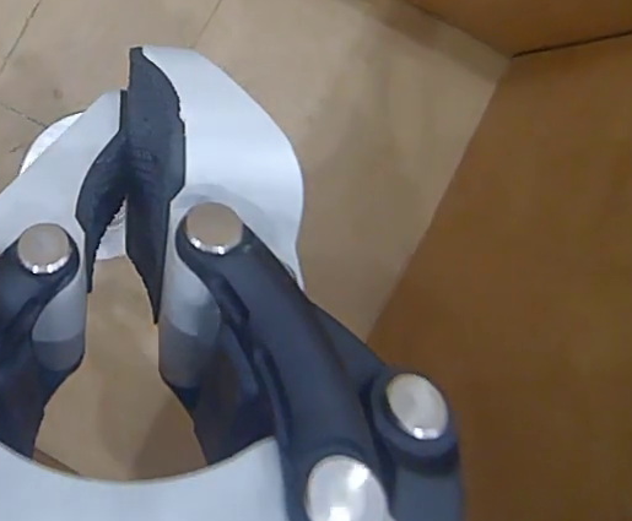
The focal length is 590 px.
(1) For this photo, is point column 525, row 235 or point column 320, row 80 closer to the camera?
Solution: point column 525, row 235
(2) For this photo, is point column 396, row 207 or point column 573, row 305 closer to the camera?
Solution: point column 573, row 305
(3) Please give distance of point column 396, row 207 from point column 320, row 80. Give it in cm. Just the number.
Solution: 5.9
